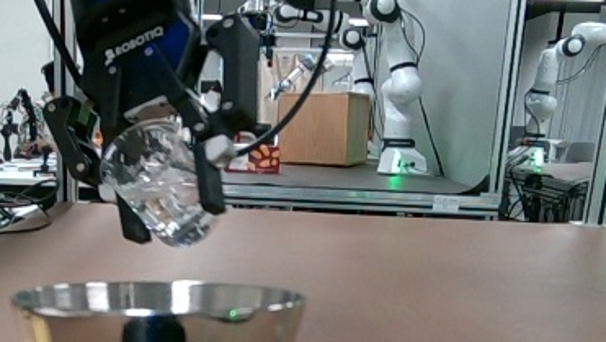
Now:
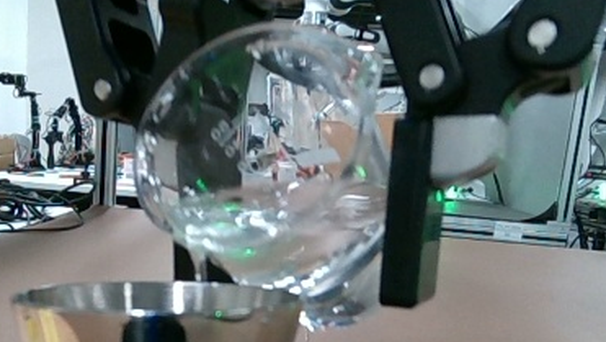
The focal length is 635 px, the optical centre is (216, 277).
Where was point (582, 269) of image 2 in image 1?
[503, 241]
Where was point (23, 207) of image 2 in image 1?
out of view
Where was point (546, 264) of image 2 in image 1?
[469, 238]
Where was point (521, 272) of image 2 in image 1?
[446, 247]
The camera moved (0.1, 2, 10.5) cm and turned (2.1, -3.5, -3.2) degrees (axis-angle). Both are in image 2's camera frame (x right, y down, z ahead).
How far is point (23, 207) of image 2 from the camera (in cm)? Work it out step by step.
In image 1: out of view, so can't triangulate
Depth ~ 114.2 cm
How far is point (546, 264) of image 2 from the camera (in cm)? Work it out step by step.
In image 1: (469, 238)
Lens distortion: small
Corrected for the turn = (469, 238) rotated by (-2.1, 3.5, 3.2) degrees = (516, 276)
Disparity in x = 516 - 546 = -30 px
Pixels from centre = 516 - 216 = 300 px
Depth = (focal length * move right - pixels from centre * move ahead) / disparity = (635 * 0.1 - 300 * 10.5) / (-30) = (63.5 - 3150) / (-30) = -3086.5 / (-30) = 102.9 cm
